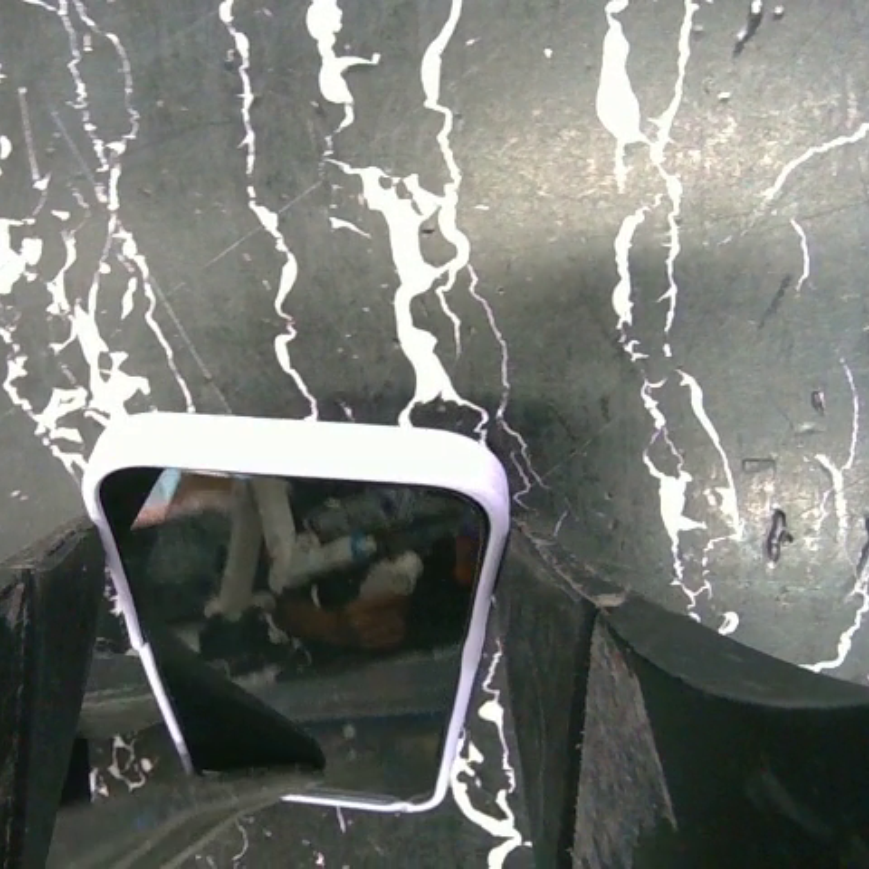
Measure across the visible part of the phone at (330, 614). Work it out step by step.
Actual size ≈ 7.1 cm
Endpoints: (119, 601), (484, 625)
Apparent size = √((484 - 119)² + (625 - 601)²) = 366 px
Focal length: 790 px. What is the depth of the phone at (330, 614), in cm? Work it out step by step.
Depth = focal length × actual size / apparent size = 790 × 7.1 / 366 = 15.3 cm
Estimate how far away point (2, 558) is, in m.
0.268
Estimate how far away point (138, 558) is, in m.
0.148
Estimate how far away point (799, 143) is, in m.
0.173
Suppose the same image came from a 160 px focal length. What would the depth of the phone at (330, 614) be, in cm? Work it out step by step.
Depth = focal length × actual size / apparent size = 160 × 7.1 / 366 = 3.1 cm
